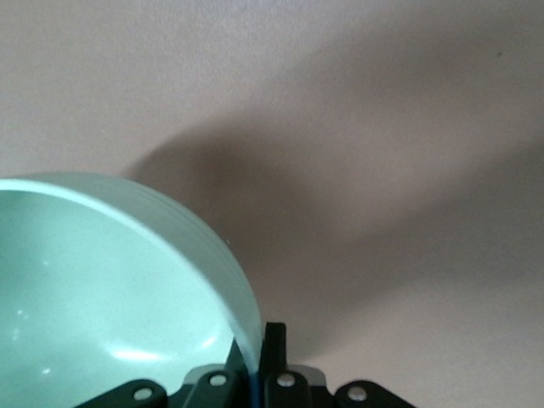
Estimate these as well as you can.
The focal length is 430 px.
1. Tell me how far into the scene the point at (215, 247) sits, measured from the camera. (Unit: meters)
Roughly 0.137m
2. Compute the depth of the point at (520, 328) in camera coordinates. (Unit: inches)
Roughly 7.7in
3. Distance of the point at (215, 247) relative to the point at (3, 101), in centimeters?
Roughly 14.8cm
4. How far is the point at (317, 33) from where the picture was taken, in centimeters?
Roughly 16.6cm
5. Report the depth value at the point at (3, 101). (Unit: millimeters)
Roughly 210mm
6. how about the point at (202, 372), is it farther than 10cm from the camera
Yes
